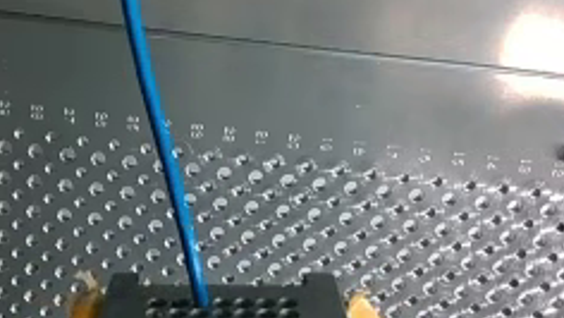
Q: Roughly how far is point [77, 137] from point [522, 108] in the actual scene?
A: Around 0.268 m
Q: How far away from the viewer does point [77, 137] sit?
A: Around 0.441 m
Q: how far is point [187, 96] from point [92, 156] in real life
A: Around 0.071 m
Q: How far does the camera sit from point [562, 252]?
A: Around 0.467 m
